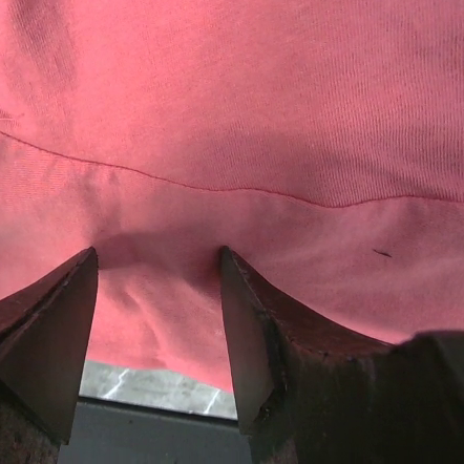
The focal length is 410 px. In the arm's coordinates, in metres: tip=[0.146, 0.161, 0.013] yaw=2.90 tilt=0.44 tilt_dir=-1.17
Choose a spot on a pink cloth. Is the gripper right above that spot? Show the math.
Pink cloth: pixel (295, 114)
Where the gripper would land: (159, 257)
Offset right in the image ≈ 0.041 m
Offset up in the image ≈ 0.055 m
Image right, in the arm's axes = (cos(yaw), sin(yaw)) = (cos(2.90), sin(2.90)) = (-0.971, 0.239)
Image up, in the arm's axes = (-sin(yaw), cos(yaw)) = (-0.239, -0.971)
Move = offset right × image right + offset up × image up = 0.041 × (-0.971, 0.239) + 0.055 × (-0.239, -0.971) = (-0.053, -0.044) m
Goal = tip + move = (0.146, 0.161) + (-0.053, -0.044) = (0.093, 0.117) m
Distance to move = √((-0.053)² + (-0.044)²) = 0.069 m
Lined up (within 0.02 m)? 0.069 ≥ 0.02, so no
